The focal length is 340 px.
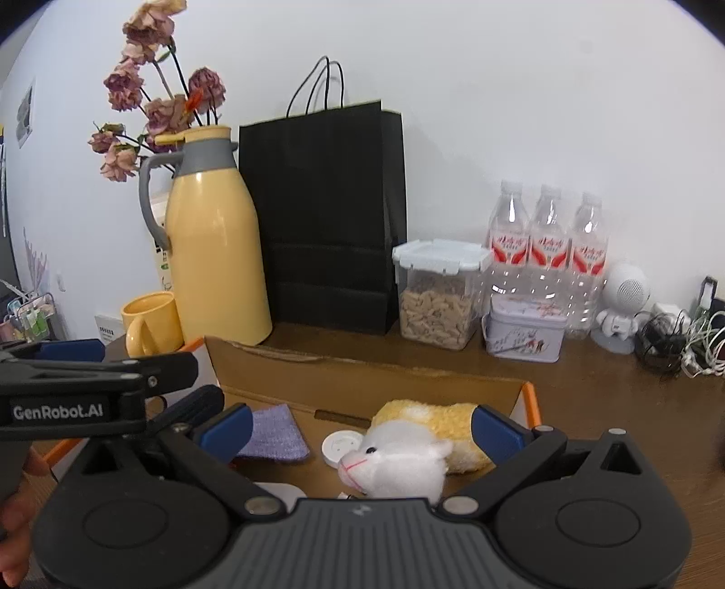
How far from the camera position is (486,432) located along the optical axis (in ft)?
0.381

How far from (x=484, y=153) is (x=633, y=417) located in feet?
1.360

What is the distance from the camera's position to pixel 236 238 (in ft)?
1.308

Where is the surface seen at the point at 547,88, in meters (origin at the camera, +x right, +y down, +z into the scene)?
(0.275, -0.357, 0.352)

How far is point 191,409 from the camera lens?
233 mm

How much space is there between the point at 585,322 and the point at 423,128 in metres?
0.389

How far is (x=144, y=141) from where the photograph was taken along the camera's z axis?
46.0 cm

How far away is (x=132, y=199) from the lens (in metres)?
0.724

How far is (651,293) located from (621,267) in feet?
0.339

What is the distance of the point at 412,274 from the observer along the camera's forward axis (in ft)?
1.384

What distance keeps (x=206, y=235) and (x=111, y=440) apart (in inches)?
14.26

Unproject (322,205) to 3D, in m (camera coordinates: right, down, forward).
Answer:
(-0.057, -0.170, 0.450)

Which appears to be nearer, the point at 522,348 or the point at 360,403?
the point at 360,403

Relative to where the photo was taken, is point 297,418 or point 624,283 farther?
point 624,283

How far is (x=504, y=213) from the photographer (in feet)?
1.447

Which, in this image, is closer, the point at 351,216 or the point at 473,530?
the point at 473,530

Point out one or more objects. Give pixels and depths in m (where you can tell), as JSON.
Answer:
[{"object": "purple cloth", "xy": [272, 437], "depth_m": 0.273}, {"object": "cap", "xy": [341, 446]}, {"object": "yellow-and-white plush toy", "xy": [408, 449], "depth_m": 0.177}]

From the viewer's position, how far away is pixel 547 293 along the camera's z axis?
0.437 metres
